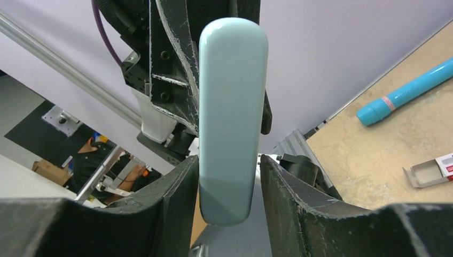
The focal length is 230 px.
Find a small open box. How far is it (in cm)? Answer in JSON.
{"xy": [433, 171], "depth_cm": 37.4}
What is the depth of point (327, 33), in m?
0.605
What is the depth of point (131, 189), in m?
1.095
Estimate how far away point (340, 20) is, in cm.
59.2
